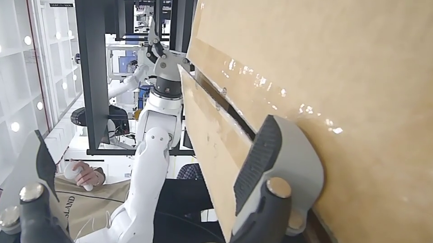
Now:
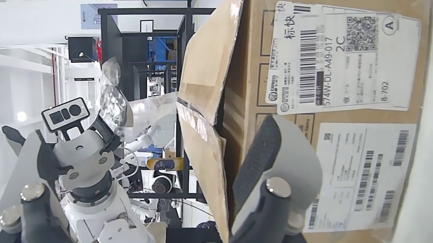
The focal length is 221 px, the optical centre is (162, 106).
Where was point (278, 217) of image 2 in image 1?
on the gripper
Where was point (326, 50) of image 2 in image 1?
out of view
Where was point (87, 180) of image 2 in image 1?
hidden
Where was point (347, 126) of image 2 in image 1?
out of view
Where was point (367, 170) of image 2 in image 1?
out of view
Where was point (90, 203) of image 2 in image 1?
hidden
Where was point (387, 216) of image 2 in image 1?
out of view
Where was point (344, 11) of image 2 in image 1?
out of view
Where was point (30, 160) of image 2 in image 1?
on the gripper
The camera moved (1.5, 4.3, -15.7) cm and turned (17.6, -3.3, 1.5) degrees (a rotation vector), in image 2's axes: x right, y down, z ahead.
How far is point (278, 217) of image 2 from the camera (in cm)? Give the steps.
Match in image 1: it moves with the camera, so can't triangulate
Estimated depth ≈ 7.0 cm
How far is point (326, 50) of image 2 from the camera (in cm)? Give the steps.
Match in image 1: out of view, so can't triangulate
Estimated depth ≈ 16.3 cm
